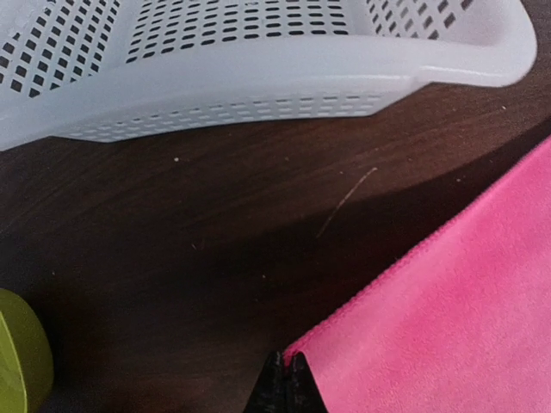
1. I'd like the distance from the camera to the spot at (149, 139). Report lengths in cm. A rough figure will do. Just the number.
18
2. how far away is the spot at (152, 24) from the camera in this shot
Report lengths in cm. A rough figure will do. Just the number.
18
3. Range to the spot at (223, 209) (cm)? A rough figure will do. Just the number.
17
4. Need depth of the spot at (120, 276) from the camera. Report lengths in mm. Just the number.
164
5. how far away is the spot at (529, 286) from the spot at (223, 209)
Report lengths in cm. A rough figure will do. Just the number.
21
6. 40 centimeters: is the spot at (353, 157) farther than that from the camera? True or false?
False
